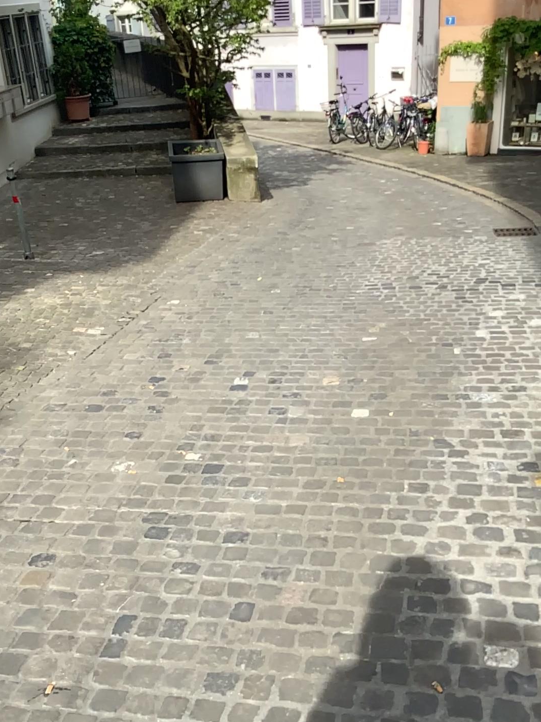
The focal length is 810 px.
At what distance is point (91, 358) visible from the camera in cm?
472

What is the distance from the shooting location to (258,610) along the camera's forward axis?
2424 millimetres

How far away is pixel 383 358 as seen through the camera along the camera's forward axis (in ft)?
14.8

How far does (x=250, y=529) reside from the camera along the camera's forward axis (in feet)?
9.41

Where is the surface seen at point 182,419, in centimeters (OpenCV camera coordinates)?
(-42, 28, 385)

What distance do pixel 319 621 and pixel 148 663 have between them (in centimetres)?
51

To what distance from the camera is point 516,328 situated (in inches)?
193

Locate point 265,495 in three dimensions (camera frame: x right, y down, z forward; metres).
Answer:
(-0.02, 0.52, 3.10)

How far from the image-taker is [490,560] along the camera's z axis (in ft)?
8.51

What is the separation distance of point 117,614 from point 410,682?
35.9 inches

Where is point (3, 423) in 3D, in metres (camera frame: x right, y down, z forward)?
(-1.30, 0.30, 3.90)

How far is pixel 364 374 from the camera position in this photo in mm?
4309

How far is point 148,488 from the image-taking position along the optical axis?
3.21 meters

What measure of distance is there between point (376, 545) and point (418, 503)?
33cm

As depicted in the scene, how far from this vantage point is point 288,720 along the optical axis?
6.55 ft
